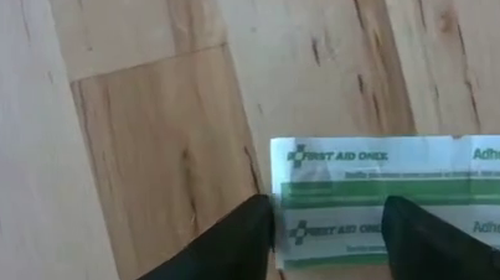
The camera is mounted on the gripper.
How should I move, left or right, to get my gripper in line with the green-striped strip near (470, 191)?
Right, as far as I can tell.
